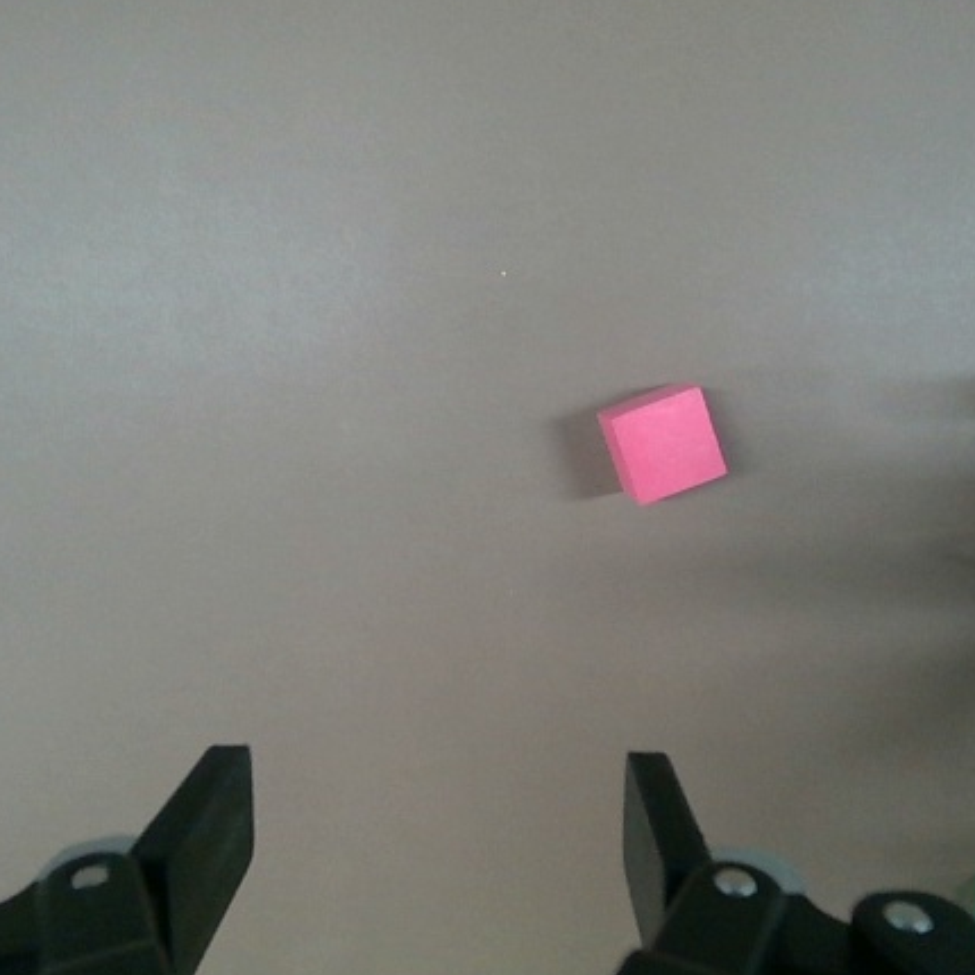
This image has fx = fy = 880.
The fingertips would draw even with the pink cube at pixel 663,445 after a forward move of 0.395 metres.
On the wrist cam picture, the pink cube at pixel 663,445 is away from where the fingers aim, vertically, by 0.055 metres up.
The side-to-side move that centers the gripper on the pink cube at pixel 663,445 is 0.117 metres right.
